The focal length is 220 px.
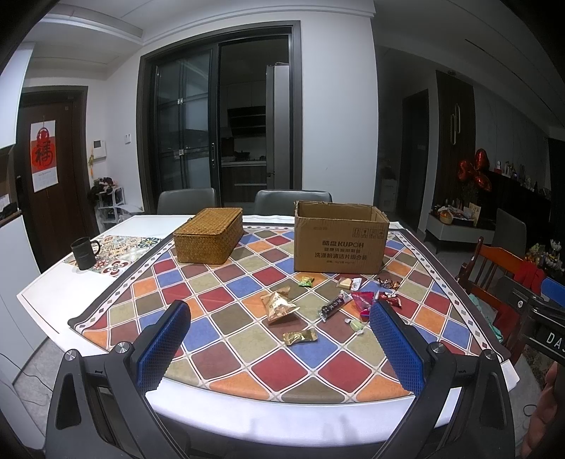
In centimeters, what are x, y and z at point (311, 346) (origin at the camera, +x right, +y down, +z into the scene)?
(5.5, 18.2, 33.8)

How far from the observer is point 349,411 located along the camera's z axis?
0.22 meters

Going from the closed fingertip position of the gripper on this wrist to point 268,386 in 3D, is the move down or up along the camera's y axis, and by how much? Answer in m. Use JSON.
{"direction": "down", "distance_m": 0.178}

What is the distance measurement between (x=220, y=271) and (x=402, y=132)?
380.7 centimetres

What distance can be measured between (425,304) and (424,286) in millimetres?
80

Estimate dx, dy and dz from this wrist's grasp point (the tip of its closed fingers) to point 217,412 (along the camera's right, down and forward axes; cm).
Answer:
(-8.6, 20.1, 8.8)

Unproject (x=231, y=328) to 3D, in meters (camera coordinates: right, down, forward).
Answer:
(-0.092, 0.166, 0.376)

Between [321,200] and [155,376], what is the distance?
0.98m

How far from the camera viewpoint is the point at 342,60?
1191mm

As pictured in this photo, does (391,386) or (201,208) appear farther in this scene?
(201,208)

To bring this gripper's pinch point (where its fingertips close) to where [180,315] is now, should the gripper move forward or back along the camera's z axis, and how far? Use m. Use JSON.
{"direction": "back", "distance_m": 0.034}

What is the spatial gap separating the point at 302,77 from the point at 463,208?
8.015 feet

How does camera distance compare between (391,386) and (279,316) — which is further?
(279,316)

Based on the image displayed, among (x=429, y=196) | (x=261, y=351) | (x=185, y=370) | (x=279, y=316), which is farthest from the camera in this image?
(x=429, y=196)

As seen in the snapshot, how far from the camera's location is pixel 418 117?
2.36 m

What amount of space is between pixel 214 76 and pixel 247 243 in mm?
1640

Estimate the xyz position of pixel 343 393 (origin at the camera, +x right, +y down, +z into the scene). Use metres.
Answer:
(0.091, 0.221, 0.246)

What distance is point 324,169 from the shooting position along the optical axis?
1.57 m

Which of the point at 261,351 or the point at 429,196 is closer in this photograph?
the point at 261,351

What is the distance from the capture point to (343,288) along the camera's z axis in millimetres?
488

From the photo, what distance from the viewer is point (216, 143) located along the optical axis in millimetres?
1665

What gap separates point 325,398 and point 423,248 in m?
0.65

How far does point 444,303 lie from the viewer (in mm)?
399

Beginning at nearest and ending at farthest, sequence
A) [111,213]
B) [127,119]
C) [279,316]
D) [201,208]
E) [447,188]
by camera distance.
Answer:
[279,316], [201,208], [127,119], [111,213], [447,188]

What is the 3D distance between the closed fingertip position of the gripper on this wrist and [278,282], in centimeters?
39.1

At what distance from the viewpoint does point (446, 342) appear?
0.969ft

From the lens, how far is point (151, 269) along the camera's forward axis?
0.56 metres
